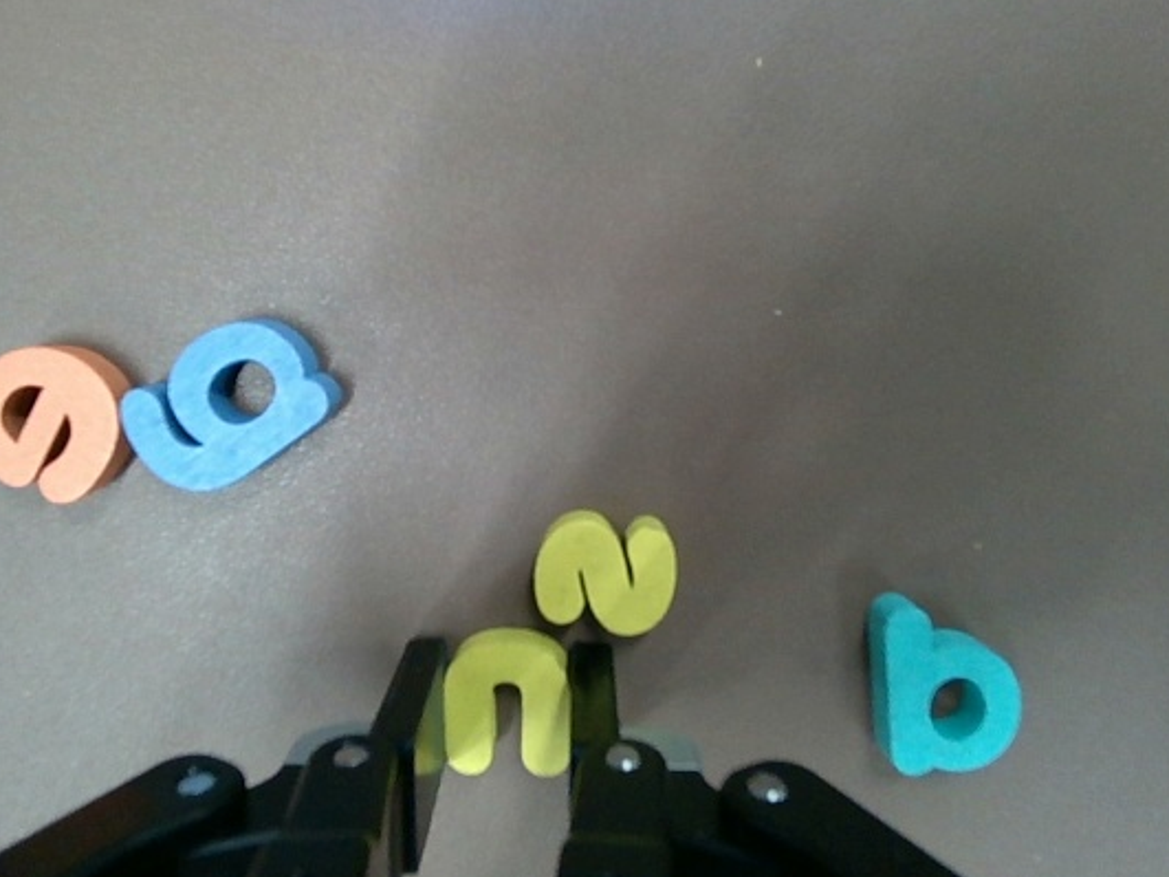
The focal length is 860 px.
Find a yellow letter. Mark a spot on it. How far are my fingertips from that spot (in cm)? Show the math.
Where the fingertips would meet: pixel (512, 695), depth ≈ 16.4 cm
Yellow letter: pixel (580, 558), depth ≈ 15.0 cm
Ahead = object depth - fingertip depth = 15.0 - 16.4 = -1.4 cm
Right of the fingertips ≈ 1.3 cm
Down from the fingertips ≈ -2.9 cm
Total distance = sqrt(ahead^2 + right^2 + down^2) = sqrt((-1.4)^2 + 1.3^2 + (-2.9)^2) = 3.5 cm
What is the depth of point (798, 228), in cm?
15.3
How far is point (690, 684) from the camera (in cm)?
16.0
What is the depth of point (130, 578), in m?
0.156
